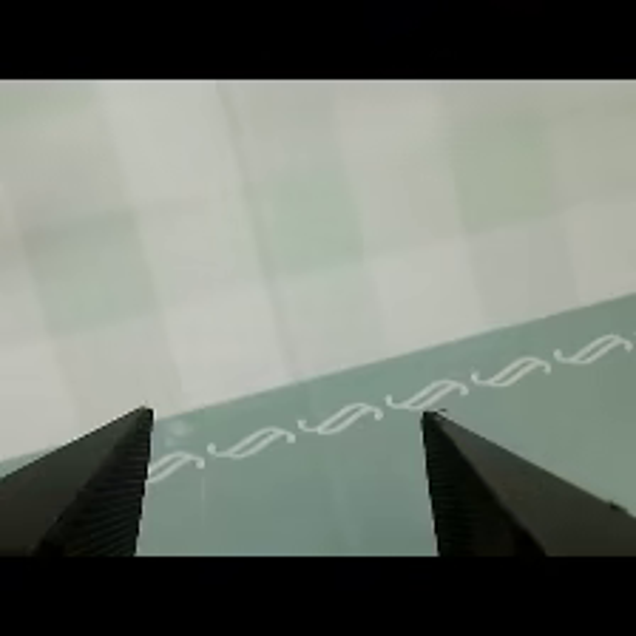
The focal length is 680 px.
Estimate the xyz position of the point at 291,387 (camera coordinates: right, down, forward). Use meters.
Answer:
(-0.002, 0.022, 0.258)

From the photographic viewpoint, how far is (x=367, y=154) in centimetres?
25.2

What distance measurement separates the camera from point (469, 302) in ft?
0.864

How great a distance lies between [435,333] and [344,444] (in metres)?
0.055

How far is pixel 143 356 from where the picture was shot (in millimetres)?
249

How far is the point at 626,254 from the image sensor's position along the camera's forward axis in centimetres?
26.9

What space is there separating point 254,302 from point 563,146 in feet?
0.436

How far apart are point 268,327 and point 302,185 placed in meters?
0.054

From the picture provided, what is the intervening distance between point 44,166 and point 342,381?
5.22 inches

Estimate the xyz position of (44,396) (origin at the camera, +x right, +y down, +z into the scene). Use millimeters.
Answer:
(-91, 24, 246)

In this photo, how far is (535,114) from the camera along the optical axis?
10.19 inches

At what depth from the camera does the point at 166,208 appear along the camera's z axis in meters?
0.245

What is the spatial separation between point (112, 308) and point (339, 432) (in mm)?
97

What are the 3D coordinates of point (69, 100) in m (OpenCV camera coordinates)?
(-0.079, -0.080, 0.237)

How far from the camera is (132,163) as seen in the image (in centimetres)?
24.2

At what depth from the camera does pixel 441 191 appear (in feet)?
0.846

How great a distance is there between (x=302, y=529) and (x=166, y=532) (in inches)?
2.04

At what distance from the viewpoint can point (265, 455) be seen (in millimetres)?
259
